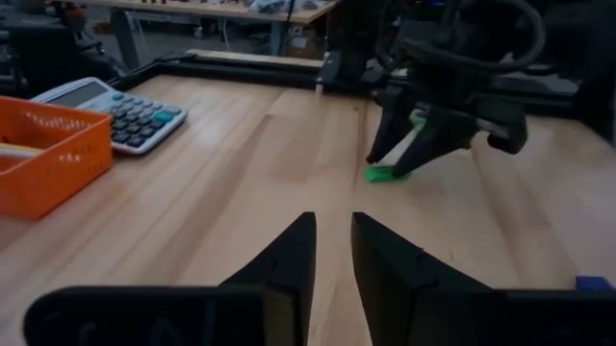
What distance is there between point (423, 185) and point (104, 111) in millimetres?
393

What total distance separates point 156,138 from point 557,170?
47.6cm

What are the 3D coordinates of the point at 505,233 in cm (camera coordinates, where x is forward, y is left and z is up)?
(27.8, -17.6, -5.2)

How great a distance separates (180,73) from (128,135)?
273 millimetres

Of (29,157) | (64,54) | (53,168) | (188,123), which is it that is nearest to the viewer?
(53,168)

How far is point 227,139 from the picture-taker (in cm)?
39.4

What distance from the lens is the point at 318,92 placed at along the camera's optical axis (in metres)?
0.532

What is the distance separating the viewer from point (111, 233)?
0.847ft

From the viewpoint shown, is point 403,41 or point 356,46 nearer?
point 403,41

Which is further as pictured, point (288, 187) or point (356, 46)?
point (356, 46)

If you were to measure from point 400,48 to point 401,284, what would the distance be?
0.272 metres

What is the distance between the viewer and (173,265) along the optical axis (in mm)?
235

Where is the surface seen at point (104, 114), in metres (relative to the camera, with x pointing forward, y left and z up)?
(0.308, 0.205, 0.061)

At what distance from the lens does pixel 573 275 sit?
243 mm

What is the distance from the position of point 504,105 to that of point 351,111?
0.244 metres

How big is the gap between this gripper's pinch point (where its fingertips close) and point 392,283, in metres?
0.042

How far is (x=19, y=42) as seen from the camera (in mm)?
1729

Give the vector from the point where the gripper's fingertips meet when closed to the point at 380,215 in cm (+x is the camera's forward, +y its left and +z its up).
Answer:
(18.1, -5.5, -1.8)

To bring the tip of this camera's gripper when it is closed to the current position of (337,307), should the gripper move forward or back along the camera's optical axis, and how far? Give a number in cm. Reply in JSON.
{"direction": "forward", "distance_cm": 10.4}

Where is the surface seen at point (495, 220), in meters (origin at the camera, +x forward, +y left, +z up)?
(0.291, -0.174, -0.042)

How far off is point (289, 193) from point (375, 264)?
0.777ft

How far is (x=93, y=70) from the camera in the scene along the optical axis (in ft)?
6.427

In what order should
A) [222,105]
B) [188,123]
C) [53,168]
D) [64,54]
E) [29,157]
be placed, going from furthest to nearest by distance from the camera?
[64,54] > [222,105] > [188,123] > [29,157] > [53,168]

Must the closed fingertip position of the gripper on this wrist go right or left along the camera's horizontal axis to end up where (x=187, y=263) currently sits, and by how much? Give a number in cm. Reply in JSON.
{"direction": "left", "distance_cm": 10.4}

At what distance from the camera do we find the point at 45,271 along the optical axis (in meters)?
0.225

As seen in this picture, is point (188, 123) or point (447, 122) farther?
point (188, 123)

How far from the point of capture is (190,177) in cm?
32.6
